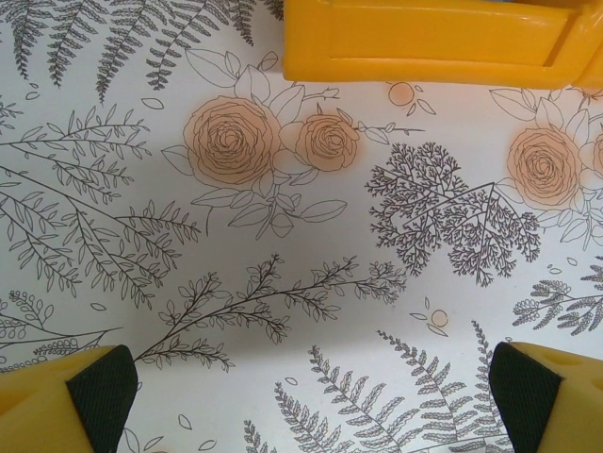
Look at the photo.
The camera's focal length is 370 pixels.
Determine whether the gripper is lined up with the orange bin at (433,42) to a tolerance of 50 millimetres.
nope
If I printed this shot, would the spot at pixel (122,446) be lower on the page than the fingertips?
yep
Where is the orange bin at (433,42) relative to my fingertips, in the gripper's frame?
right by 45 millimetres, then up by 74 millimetres, then forward by 79 millimetres
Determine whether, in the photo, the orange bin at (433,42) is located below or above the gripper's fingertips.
above
